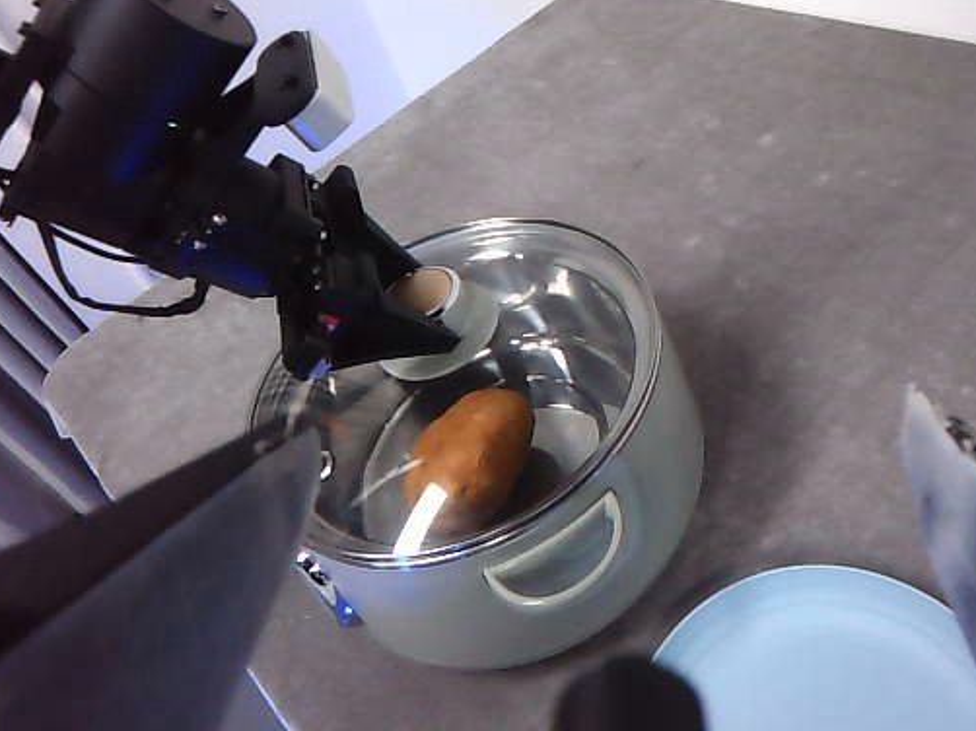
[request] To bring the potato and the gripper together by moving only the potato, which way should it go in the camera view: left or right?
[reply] Right
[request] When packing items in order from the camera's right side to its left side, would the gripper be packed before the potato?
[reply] Yes
